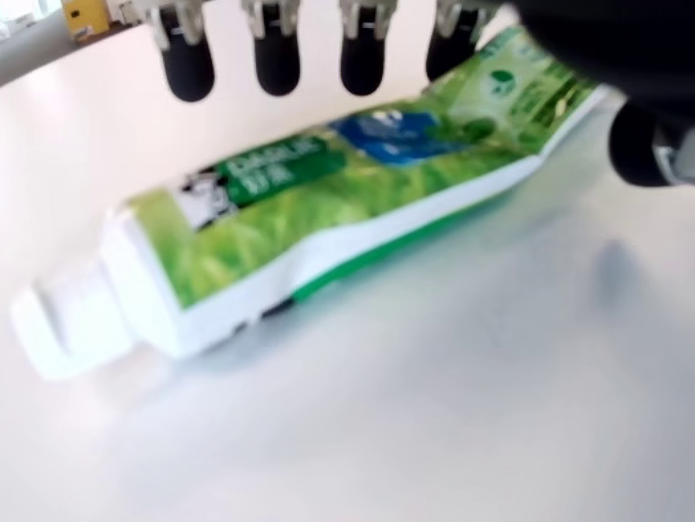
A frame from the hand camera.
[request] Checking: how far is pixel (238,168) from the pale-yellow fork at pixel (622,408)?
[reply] I don't see any pale-yellow fork in this image.
